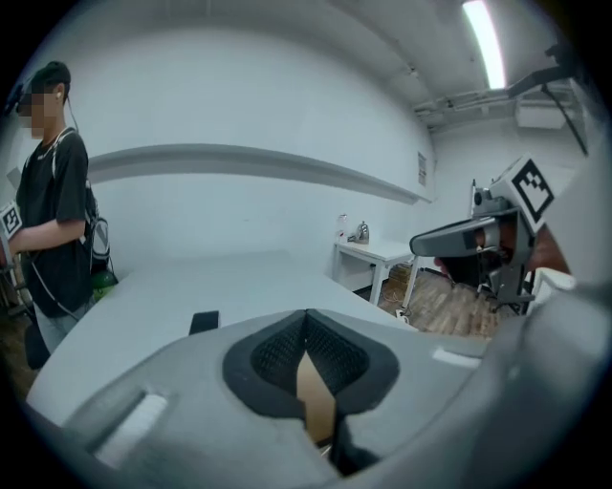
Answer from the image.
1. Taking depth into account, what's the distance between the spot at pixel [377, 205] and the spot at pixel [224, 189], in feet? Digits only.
5.4
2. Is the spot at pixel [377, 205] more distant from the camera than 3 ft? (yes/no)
yes
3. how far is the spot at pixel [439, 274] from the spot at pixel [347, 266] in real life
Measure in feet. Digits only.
7.9
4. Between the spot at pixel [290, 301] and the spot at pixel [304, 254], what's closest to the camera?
spot at pixel [290, 301]
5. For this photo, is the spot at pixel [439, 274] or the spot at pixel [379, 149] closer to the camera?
spot at pixel [379, 149]
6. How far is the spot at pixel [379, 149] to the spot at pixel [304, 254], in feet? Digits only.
4.6
